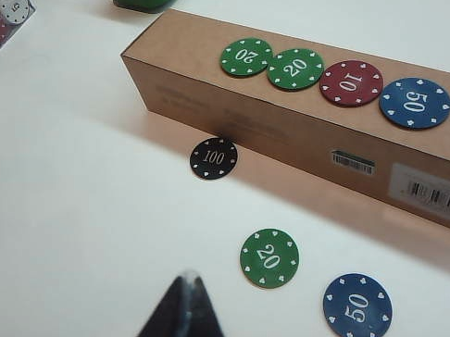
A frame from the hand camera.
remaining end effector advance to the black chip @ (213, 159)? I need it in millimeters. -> 202mm
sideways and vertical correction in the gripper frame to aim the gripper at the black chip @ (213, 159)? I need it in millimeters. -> left by 6mm, then down by 122mm
